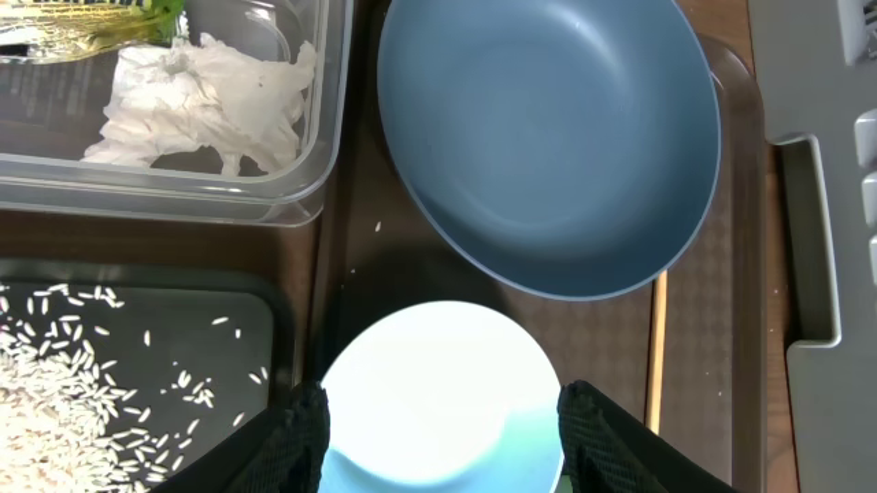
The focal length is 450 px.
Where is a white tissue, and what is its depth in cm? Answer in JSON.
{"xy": [202, 96], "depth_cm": 17.6}
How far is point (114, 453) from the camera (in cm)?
18.9
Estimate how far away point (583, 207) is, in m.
0.28
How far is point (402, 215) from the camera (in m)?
0.24
